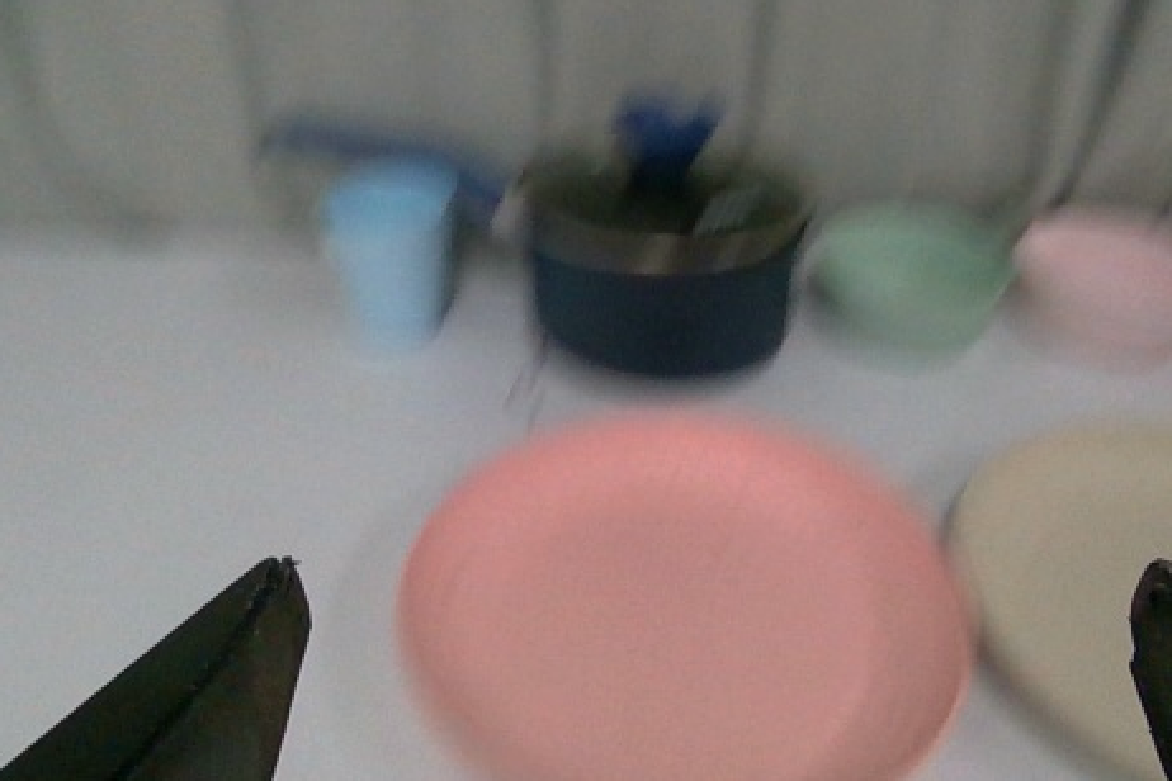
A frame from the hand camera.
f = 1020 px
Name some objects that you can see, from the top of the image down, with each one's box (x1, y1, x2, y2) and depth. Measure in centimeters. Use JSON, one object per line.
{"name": "light blue cup", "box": [320, 160, 457, 352], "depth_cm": 56.1}
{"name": "green bowl", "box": [812, 205, 1015, 355], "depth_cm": 65.7}

